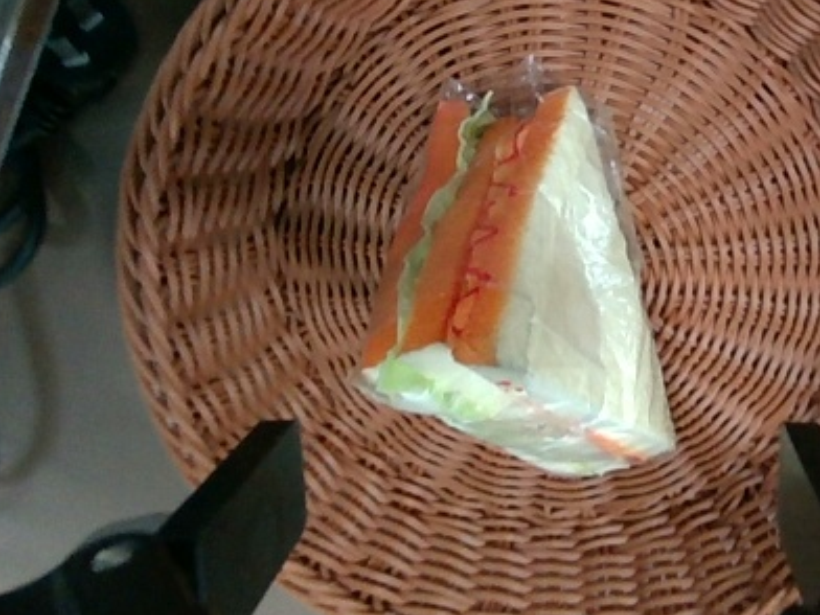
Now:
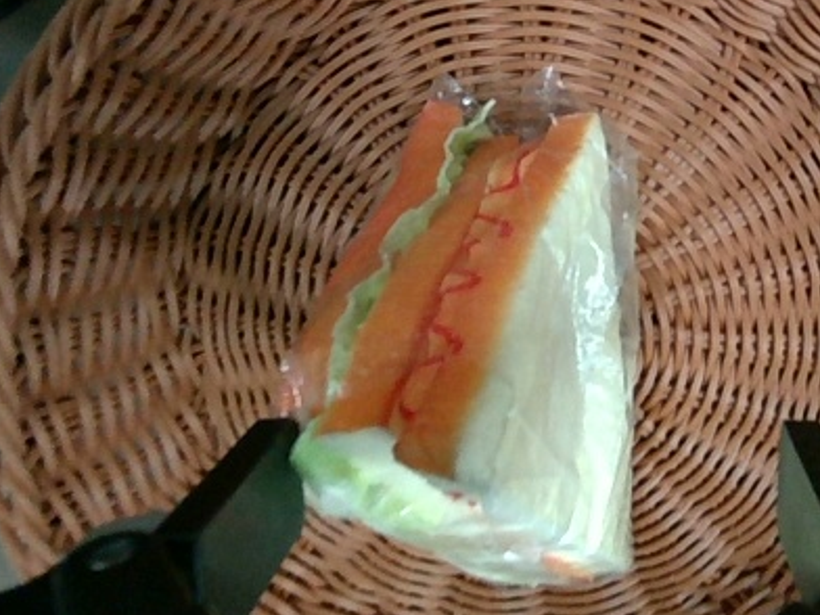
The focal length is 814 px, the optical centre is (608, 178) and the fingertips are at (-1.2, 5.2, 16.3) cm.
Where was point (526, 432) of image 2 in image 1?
[550, 334]
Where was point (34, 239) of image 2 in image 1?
[167, 263]
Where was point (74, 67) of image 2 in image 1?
[170, 128]
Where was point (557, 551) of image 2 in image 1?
[599, 427]
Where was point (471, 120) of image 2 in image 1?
[476, 110]
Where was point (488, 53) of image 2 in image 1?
[482, 52]
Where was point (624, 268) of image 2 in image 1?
[620, 206]
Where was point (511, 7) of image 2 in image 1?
[493, 11]
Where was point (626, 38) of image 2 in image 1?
[591, 19]
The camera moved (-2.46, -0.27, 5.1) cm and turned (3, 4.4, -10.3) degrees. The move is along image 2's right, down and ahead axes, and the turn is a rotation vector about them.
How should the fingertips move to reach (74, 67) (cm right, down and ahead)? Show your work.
In image 1: (170, 128)
Lens distortion: small, but the point shifts too little to triangulate reliably
Depth ≈ 19.8 cm
Right of the camera = (x - centre x) * depth / focal length = (74 - 608) * 19.8 / 814 = -13.0 cm
Down from the camera = (y - centre y) * depth / focal length = (67 - 178) * 19.8 / 814 = -2.7 cm
From the fingertips = (right, down, depth) - fingertips = (-13.0, -2.7, 19.8) - (-1.2, 5.2, 16.3) = (-11.8, -7.9, 3.5) cm
Would the fingertips close on that exact spot? no
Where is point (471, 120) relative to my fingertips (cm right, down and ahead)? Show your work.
In image 1: (476, 110)
Lens distortion: small
With the camera's turn undone = (476, 110) rotated by (-3, -4.4, 10.3) degrees = (423, 123)
Shift in x = 423 - 471 = -48 px
Pixels from centre = 423 - 608 = -185 px
Depth = (focal length * move right - pixels from centre * move ahead) / shift = (814 * (-2.46) - (-185) * 5.1) / (-48) = (-2002.44 - (-943.5)) / (-48) = -1058.94 / (-48) = 22.1 cm
Right of the camera = (x - centre x) * depth / focal length = (471 - 608) * 22.1 / 814 = -3.7 cm
Down from the camera = (y - centre y) * depth / focal length = (120 - 178) * 22.1 / 814 = -1.6 cm
From the fingertips = (right, down, depth) - fingertips = (-3.7, -1.6, 22.1) - (-1.2, 5.2, 16.3) = (-2.5, -6.8, 5.8) cm
Would the fingertips close on that exact spot? no
